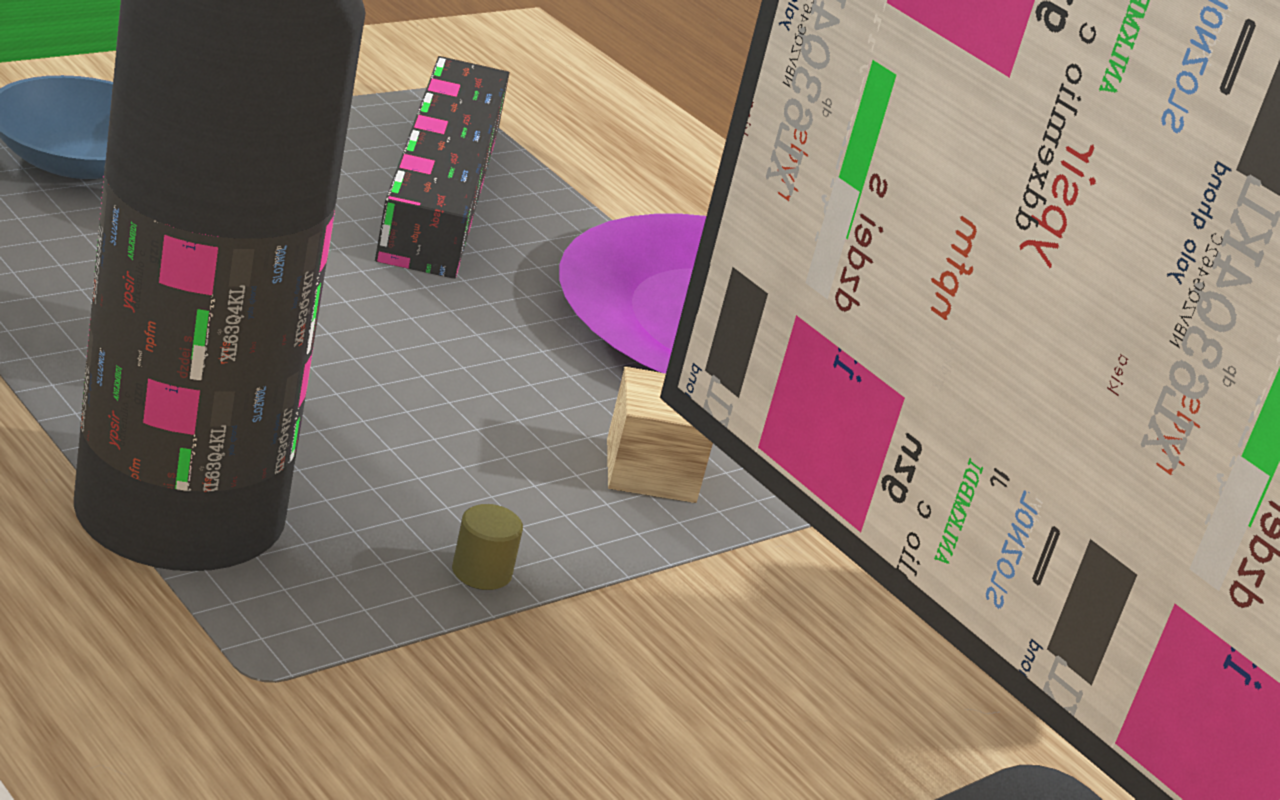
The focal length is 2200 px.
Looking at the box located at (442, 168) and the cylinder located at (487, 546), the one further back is the box.
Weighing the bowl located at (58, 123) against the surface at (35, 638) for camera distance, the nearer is the surface at (35, 638).
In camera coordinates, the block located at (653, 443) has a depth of 0.99 metres.
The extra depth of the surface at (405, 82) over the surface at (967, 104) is 0.58 metres.
